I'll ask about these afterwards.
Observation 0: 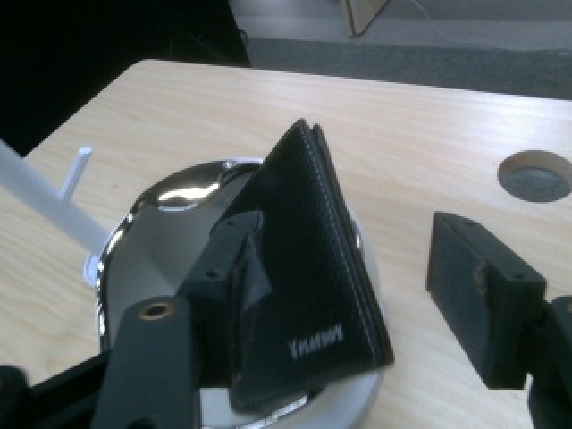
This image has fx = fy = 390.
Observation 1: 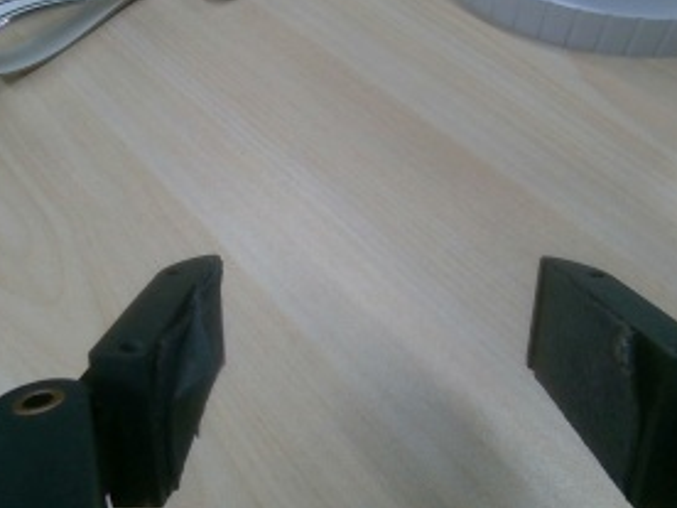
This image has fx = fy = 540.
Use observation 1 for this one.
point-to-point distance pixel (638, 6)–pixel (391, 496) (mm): 179
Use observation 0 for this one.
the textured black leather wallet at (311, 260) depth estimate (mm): 142
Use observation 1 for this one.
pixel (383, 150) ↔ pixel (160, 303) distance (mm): 114
